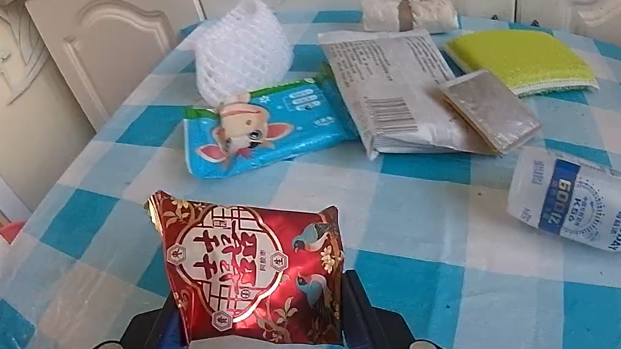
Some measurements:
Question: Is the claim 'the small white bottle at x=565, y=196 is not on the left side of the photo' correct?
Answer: yes

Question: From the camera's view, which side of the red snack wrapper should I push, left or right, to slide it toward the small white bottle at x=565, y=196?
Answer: left

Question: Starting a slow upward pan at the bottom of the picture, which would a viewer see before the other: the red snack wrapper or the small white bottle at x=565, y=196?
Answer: the red snack wrapper

